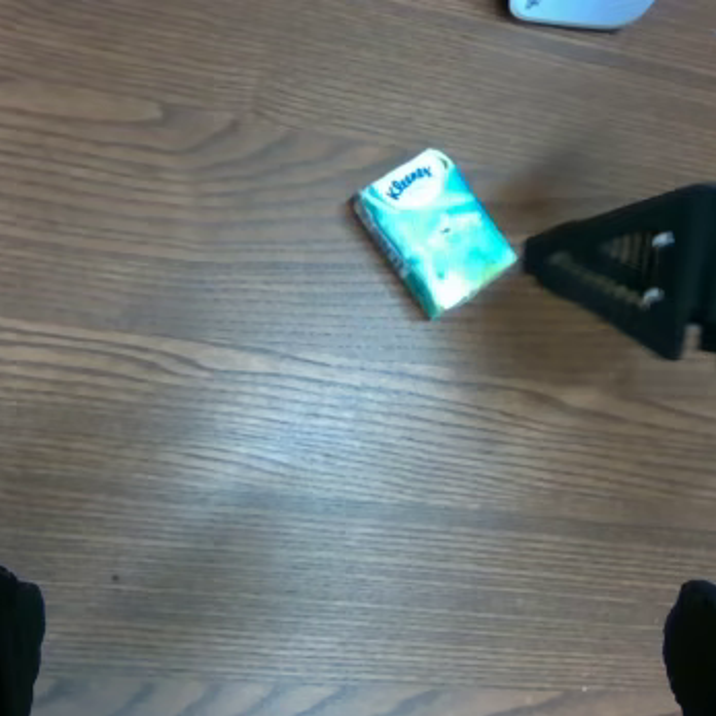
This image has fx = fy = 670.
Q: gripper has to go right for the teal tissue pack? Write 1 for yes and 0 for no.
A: 1
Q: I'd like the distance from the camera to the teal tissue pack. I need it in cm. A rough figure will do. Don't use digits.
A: thirty-four centimetres
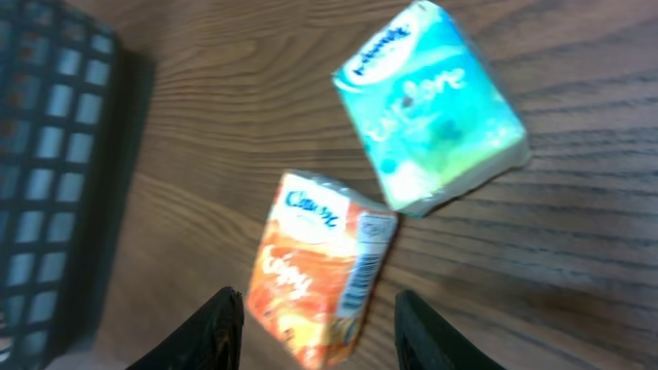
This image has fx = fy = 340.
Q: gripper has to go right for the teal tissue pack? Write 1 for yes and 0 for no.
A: 1
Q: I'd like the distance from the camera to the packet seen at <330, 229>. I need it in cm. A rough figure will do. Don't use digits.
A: fourteen centimetres
